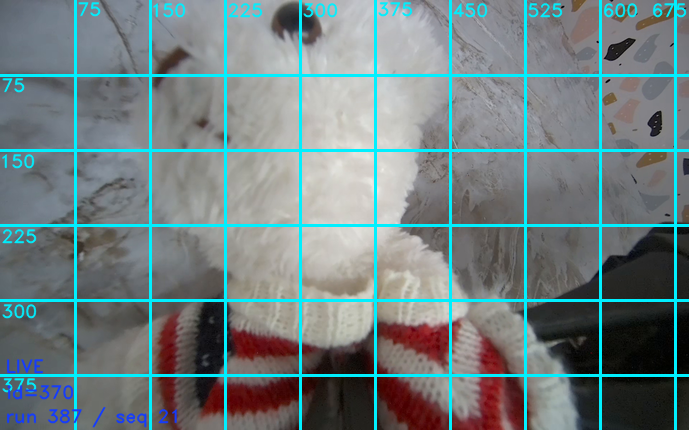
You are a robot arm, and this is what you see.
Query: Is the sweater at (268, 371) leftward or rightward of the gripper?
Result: The sweater at (268, 371)? left.
